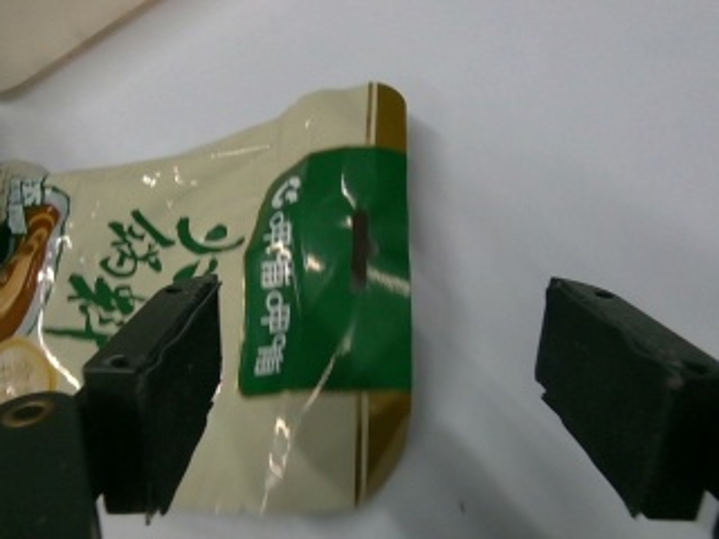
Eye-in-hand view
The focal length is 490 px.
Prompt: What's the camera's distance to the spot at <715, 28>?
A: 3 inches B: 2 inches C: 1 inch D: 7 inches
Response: D

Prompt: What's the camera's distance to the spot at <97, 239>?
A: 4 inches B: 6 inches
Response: B

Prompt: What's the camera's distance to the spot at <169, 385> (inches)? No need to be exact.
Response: 3 inches

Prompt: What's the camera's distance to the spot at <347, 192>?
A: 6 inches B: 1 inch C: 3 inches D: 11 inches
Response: A

